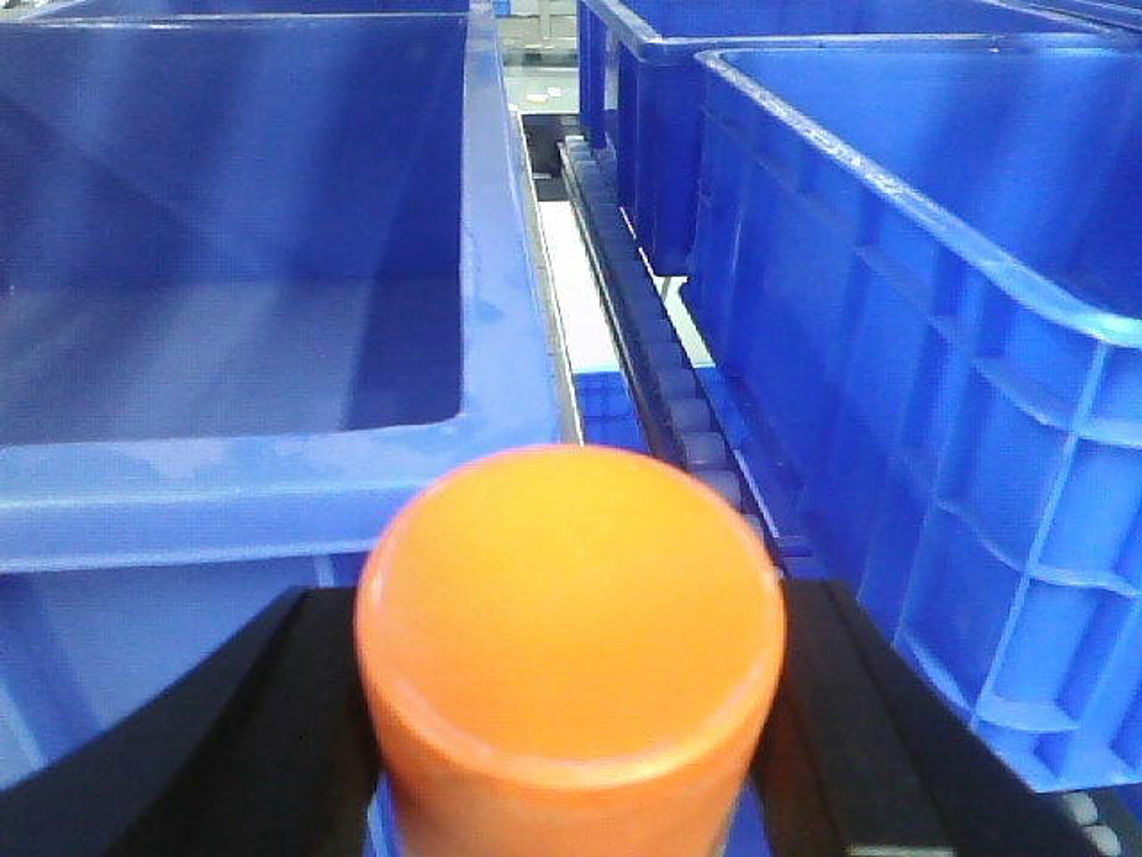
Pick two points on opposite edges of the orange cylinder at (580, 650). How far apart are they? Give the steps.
True size ~ 4.2 cm
Edge pixels: (355, 650), (784, 650)
Apparent size = 784 - 355 = 429 px
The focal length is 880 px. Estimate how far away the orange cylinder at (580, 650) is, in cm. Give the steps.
Distance from the camera = focal length * true size / apparent size = 880 * 4.2 / 429 = 8.6 cm
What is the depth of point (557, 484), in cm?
10.4
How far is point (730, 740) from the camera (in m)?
0.080
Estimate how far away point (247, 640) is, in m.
0.094
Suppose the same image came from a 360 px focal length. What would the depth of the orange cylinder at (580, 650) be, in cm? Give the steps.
Distance from the camera = focal length * true size / apparent size = 360 * 4.2 / 429 = 3.5 cm
